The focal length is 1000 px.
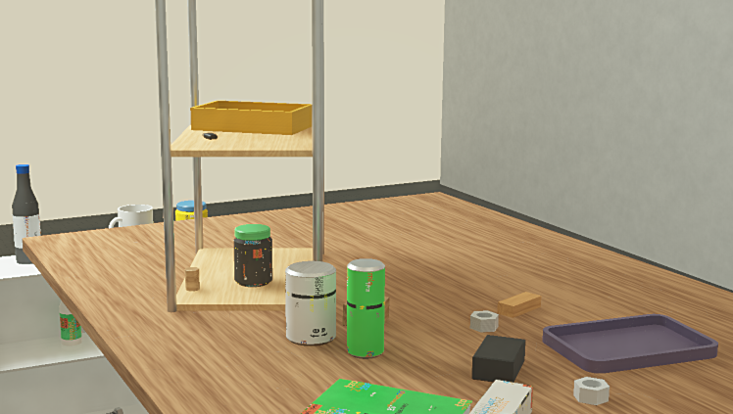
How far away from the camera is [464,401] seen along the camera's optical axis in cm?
121.9

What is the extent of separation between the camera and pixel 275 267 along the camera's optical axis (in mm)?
1810

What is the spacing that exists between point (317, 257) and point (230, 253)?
36.2 centimetres

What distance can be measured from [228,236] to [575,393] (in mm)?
976

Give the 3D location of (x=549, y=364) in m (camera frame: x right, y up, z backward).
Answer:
(0.254, -0.219, -1.395)

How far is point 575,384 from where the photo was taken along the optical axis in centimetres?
128.3

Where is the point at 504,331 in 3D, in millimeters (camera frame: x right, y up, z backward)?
(209, -189, -1525)

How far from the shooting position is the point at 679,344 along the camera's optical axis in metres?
1.471

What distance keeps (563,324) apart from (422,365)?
25.1 cm

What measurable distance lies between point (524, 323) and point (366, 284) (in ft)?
1.030

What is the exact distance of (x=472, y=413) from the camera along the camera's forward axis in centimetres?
115.3

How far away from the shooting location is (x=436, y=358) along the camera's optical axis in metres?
1.412

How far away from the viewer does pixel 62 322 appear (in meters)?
2.418

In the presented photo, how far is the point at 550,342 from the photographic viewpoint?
4.784 feet

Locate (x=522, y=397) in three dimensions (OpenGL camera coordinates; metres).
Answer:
(0.187, -0.228, -1.198)

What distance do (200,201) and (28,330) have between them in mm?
815

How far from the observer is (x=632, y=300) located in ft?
5.497
